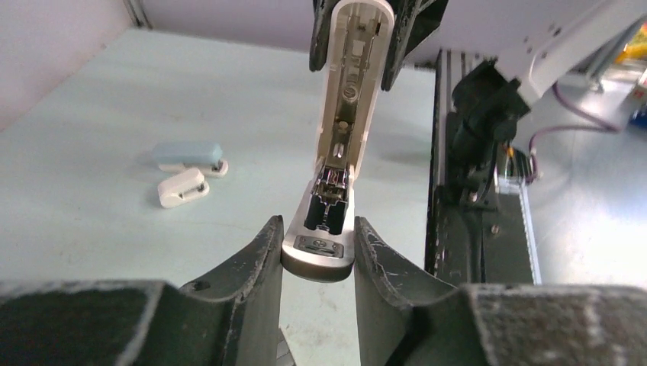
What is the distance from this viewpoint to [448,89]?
625mm

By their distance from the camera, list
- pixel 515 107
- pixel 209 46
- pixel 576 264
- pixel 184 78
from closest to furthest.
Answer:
pixel 515 107
pixel 576 264
pixel 184 78
pixel 209 46

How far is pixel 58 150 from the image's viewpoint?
52.0 centimetres

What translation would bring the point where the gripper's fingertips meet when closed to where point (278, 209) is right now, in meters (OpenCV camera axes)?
(-0.063, 0.018, 0.311)

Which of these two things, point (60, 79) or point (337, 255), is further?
point (60, 79)

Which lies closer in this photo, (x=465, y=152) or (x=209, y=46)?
(x=465, y=152)

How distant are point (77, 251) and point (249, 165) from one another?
248 millimetres

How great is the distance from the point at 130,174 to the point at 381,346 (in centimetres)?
52.2

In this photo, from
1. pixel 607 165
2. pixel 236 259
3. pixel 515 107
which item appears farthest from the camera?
pixel 607 165

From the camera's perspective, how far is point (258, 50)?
705 millimetres

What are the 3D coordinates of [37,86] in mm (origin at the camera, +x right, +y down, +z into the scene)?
(-536, -181, 604)

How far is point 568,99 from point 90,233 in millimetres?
834

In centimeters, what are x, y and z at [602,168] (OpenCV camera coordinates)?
(44.2, -2.4, 51.9)

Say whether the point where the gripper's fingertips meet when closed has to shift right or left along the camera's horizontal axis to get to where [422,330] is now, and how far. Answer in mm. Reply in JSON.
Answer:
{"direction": "right", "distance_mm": 18}

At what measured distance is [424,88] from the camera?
63.5 centimetres

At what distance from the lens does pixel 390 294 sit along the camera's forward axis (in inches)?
2.60

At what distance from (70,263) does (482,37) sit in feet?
2.640

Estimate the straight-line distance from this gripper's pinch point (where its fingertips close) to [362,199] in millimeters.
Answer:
329

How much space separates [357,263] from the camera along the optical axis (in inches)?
4.94

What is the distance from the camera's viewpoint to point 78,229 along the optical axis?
1.424 feet

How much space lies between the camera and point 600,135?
56.6cm

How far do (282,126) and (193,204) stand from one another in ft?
0.651

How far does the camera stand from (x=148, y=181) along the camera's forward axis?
1.594 ft

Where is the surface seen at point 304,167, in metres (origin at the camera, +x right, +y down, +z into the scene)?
(-0.034, -0.025, 0.508)

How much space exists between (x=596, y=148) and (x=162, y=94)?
2.533ft

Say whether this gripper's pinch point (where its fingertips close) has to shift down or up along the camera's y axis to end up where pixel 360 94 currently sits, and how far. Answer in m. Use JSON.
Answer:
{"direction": "up", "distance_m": 0.062}
